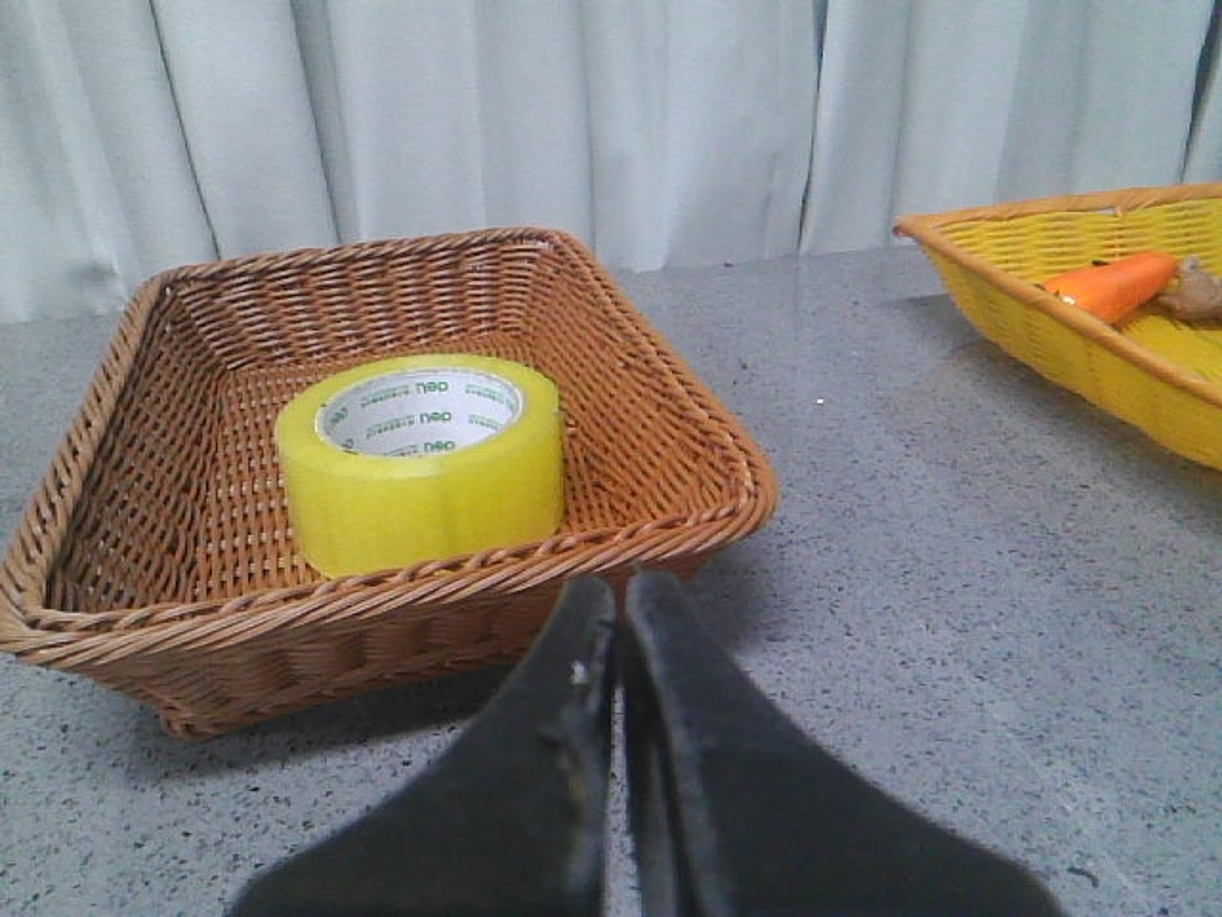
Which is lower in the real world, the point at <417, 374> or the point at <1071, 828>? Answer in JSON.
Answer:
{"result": "point at <1071, 828>"}
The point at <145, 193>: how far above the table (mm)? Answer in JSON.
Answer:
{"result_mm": 84}
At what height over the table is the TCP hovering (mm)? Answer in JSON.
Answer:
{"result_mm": 150}
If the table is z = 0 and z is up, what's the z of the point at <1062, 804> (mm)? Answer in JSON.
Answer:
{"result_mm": 0}
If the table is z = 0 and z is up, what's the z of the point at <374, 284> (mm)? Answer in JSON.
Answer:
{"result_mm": 49}
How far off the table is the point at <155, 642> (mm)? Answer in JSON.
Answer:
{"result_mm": 66}
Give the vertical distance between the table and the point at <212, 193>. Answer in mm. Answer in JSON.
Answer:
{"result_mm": 81}
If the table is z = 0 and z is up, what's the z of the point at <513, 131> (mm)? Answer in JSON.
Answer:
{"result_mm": 107}
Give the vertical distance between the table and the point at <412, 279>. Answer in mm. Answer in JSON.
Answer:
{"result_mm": 50}
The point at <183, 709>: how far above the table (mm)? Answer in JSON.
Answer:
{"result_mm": 21}
